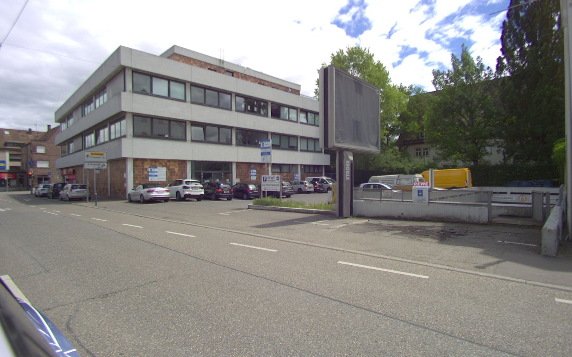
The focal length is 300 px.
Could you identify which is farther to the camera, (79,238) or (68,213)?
(68,213)

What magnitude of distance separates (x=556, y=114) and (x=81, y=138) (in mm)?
52695

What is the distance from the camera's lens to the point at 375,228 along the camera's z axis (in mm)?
8682

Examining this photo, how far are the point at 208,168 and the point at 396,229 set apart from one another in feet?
99.1

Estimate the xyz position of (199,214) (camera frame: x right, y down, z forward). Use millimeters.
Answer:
(-3658, 1627, 13245)

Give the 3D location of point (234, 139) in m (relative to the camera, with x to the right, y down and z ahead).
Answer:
(-5.09, -4.00, 32.12)

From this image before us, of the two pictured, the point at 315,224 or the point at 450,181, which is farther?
the point at 450,181

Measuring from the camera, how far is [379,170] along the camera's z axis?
41.3 meters

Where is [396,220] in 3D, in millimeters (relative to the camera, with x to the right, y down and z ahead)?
(3895, 1414, 10085)

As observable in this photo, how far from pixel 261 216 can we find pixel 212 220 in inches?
80.6

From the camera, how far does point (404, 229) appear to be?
812 centimetres

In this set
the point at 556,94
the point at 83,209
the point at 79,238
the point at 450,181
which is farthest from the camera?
the point at 556,94

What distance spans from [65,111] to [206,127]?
24125 mm

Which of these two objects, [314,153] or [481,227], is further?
[314,153]

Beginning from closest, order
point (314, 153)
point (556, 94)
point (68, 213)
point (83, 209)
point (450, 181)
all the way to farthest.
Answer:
point (68, 213)
point (83, 209)
point (450, 181)
point (556, 94)
point (314, 153)

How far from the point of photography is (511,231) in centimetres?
740

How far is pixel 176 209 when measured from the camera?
645 inches

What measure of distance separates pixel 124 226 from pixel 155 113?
1778 cm

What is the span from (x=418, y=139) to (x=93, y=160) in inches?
2144

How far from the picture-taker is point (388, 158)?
45.6 m

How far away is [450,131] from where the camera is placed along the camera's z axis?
40056mm

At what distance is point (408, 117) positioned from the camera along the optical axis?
5402 centimetres

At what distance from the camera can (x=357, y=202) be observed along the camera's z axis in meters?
11.5
